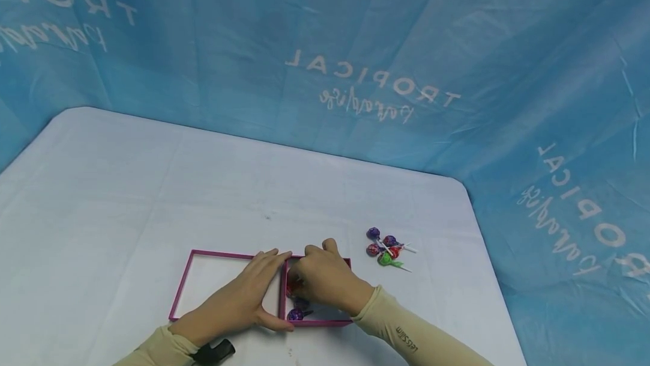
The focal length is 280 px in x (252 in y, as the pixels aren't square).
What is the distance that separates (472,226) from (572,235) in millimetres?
219

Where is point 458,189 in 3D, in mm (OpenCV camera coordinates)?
(379, 20, 804)

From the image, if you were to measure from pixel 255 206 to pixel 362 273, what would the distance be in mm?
269

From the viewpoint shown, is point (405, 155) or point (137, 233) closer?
point (137, 233)

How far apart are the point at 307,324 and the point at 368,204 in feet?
1.07

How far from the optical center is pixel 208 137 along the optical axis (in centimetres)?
70.6

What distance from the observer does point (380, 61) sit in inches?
22.31

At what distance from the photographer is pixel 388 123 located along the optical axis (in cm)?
67.7

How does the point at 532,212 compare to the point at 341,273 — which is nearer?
the point at 341,273

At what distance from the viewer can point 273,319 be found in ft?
1.33

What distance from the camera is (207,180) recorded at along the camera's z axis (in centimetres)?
60.6

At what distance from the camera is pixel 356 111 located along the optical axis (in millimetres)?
659

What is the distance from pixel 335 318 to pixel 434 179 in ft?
1.73

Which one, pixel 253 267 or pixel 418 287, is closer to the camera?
pixel 253 267

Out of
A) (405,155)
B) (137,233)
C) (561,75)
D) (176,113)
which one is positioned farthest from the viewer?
(405,155)

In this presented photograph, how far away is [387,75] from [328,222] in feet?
1.18

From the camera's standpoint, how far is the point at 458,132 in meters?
0.71

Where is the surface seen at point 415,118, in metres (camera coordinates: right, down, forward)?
(0.208, -0.164, 0.660)

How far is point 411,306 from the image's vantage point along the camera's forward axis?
547 mm

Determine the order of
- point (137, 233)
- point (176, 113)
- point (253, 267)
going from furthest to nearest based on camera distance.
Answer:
point (176, 113)
point (137, 233)
point (253, 267)

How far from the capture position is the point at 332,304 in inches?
15.36

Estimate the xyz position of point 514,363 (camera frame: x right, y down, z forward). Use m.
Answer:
(0.359, 0.379, 0.520)

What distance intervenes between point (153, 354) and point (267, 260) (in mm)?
189
